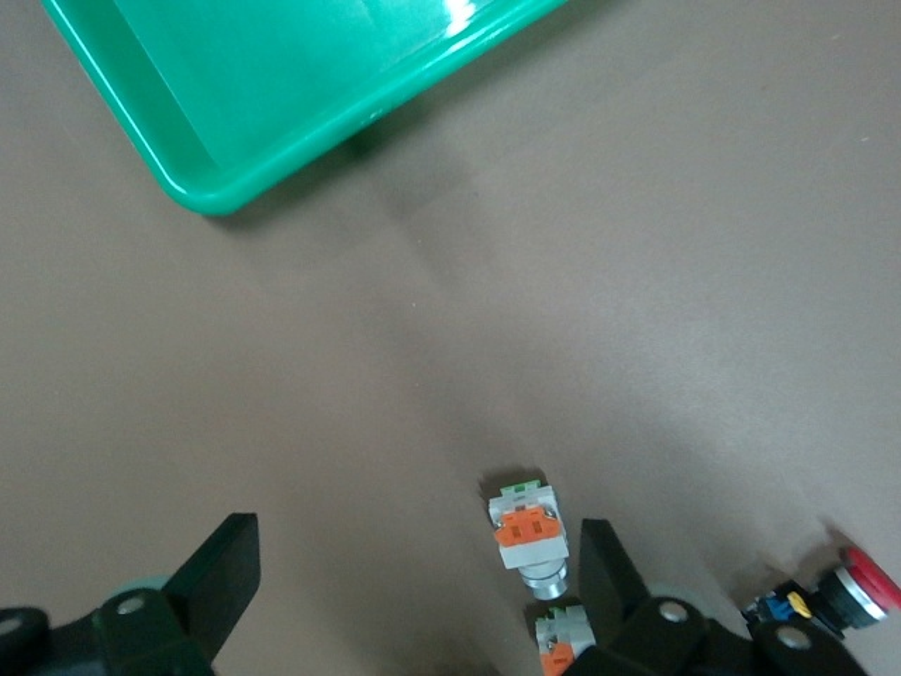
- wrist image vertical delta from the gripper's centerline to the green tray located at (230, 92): 17.8 cm up
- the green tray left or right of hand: Left
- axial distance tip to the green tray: 12.1 cm
